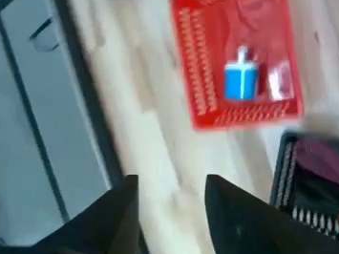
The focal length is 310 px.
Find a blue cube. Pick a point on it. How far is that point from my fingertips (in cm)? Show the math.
Where the fingertips would meet: at (175, 189), depth ~ 11.0 cm
Blue cube: at (241, 80), depth ~ 32.4 cm
Ahead = object depth - fingertip depth = 32.4 - 11.0 = 21.4 cm
Right of the fingertips ~ 8.9 cm
Down from the fingertips ~ -7.7 cm
Straight-line distance = sqrt(ahead**2 + right**2 + down**2) = sqrt(21.4**2 + 8.9**2 + (-7.7)**2) = 24.4 cm
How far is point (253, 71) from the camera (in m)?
0.32
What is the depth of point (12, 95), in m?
2.09
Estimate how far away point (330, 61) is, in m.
0.31
